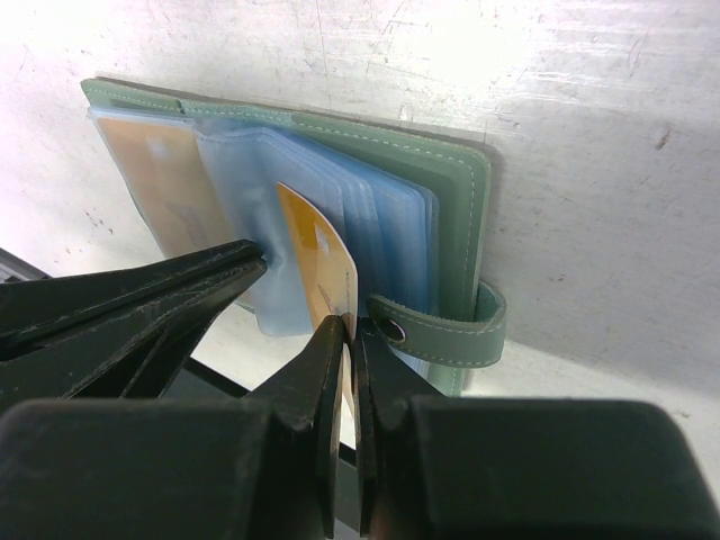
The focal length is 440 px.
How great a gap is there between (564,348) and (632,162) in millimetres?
60

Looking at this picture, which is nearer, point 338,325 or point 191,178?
point 338,325

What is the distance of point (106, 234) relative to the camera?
265mm

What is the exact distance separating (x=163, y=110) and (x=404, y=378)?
121 millimetres

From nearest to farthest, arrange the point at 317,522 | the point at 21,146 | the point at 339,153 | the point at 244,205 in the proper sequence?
the point at 317,522, the point at 339,153, the point at 244,205, the point at 21,146

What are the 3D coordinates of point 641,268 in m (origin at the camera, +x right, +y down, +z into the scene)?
(0.065, 0.000, 0.100)

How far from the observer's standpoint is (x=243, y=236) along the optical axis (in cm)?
16.1

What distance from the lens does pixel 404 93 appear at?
4.12 inches

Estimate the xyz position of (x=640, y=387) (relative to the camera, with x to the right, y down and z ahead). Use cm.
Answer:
(7.9, 3.3, 12.2)

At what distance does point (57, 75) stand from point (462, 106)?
0.573 ft

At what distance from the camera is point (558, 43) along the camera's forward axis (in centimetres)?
8.1

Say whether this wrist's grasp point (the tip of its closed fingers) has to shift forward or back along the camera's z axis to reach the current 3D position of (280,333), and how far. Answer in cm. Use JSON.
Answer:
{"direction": "forward", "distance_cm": 4.1}

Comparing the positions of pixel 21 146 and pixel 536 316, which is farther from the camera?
pixel 21 146

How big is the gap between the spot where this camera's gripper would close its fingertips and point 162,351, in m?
0.072

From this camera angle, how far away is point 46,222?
31.4 cm

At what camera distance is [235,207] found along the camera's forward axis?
150 mm

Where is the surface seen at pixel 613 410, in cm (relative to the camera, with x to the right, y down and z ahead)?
(1.9, 1.1, 3.3)

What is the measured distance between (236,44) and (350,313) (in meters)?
0.081

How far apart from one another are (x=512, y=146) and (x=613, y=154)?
20 mm

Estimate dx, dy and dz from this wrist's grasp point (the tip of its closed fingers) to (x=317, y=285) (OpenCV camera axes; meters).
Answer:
(-0.011, -0.013, 0.003)

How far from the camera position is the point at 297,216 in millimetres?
140

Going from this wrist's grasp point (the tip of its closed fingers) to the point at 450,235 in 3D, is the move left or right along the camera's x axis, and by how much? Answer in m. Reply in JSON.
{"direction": "right", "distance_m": 0.027}

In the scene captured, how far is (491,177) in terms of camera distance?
0.347 ft

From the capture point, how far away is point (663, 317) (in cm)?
10.5

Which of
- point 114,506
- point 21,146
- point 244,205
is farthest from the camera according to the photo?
point 21,146

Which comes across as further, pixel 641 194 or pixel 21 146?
pixel 21 146

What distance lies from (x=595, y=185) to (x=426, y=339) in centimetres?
5.8
